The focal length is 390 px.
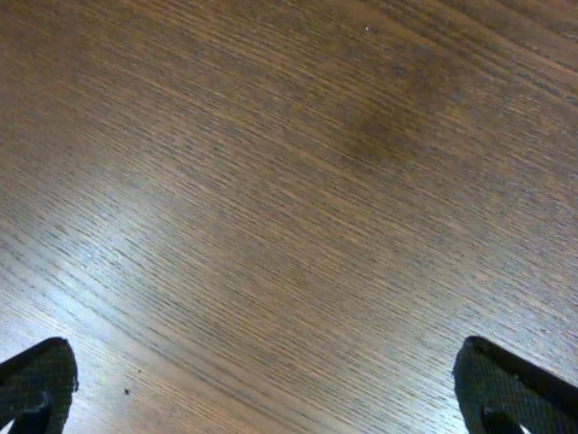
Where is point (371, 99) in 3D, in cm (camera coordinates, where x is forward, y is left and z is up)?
(12.4, -2.6, 3.7)

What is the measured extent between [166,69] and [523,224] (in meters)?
0.130

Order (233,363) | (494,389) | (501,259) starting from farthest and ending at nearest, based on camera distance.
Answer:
(233,363)
(501,259)
(494,389)

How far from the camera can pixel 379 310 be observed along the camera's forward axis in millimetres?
149

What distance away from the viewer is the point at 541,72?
0.369 ft

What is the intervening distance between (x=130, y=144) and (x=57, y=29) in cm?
4.8

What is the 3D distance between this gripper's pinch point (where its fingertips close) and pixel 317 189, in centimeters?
6.3

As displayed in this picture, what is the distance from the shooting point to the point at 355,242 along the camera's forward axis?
0.465ft

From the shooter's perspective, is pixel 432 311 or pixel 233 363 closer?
pixel 432 311

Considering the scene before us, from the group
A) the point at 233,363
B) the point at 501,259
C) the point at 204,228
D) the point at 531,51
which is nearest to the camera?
the point at 531,51

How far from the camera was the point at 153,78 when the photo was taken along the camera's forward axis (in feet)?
0.450

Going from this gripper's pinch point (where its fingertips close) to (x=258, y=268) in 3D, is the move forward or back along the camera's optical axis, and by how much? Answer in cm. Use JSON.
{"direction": "forward", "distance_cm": 5.9}

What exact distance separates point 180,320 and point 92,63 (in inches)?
4.35

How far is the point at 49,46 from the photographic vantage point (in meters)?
0.141

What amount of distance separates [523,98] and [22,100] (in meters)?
0.180

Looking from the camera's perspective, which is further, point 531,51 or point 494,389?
point 531,51

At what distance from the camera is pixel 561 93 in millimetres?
113

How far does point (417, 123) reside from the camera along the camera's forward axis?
124mm

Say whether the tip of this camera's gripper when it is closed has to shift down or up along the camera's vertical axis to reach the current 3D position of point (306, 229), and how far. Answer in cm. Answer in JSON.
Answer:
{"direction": "up", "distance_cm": 2.9}

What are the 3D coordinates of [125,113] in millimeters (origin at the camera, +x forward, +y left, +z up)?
(144, 61, 39)

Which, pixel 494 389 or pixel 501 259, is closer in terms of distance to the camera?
pixel 494 389

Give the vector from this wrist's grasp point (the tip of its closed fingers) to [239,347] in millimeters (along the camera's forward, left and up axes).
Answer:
(76, 16, -23)

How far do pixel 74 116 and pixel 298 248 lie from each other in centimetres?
10.2

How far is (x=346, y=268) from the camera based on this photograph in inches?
5.75

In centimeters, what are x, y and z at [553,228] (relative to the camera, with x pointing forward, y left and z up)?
(12.6, -8.3, -0.4)

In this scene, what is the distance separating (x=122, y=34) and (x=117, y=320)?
4.92 inches

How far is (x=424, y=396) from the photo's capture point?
0.158 metres
